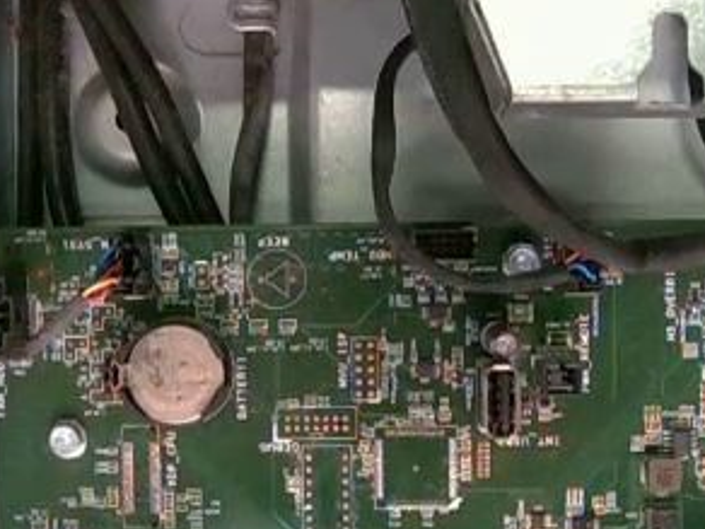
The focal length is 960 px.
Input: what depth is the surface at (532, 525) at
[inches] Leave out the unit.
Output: 7.7
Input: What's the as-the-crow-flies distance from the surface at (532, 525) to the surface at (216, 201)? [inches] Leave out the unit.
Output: 3.9
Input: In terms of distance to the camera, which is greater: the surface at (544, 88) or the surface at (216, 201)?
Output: surface at (216, 201)
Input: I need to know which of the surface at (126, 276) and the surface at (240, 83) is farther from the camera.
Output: surface at (240, 83)
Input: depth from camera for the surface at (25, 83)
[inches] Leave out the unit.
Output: 8.5
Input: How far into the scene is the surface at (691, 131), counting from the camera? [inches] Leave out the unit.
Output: 8.1
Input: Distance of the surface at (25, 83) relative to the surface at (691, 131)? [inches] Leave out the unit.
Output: 5.8
